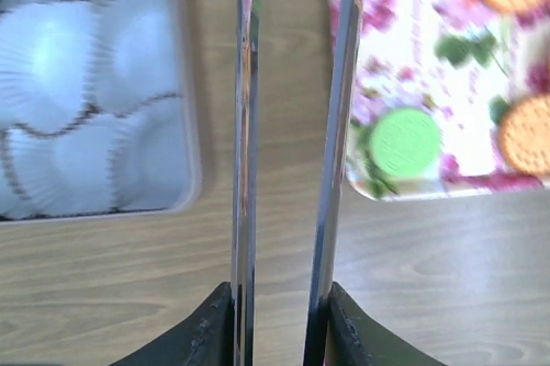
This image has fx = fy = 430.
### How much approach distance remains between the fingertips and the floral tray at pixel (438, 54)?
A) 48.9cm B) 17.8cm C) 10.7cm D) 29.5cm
B

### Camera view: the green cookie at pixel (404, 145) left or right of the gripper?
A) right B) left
A

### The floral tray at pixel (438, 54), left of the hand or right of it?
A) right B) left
A

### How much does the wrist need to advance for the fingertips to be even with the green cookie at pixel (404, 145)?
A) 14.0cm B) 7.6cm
A

